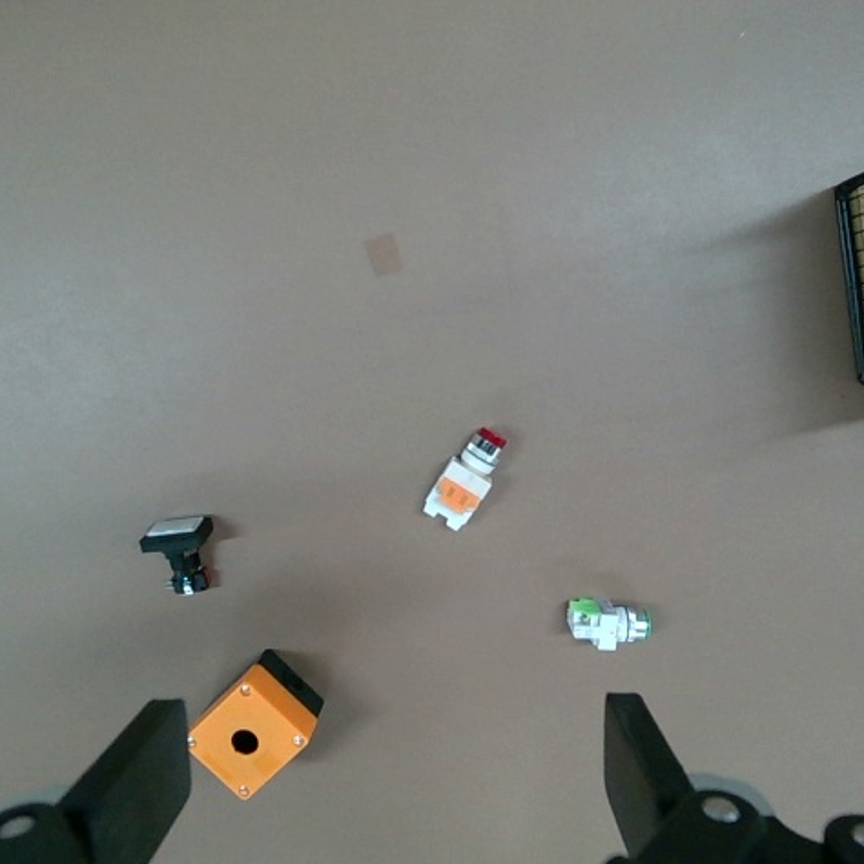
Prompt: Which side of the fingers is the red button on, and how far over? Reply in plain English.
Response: 0.027 m to the right, roughly.

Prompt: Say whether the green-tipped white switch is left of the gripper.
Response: no

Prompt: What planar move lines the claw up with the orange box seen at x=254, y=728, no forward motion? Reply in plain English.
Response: Go 0.141 m to the left and 0.195 m down.

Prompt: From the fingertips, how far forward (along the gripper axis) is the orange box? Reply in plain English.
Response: It's 0.376 m.

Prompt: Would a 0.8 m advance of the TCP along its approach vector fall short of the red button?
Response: no

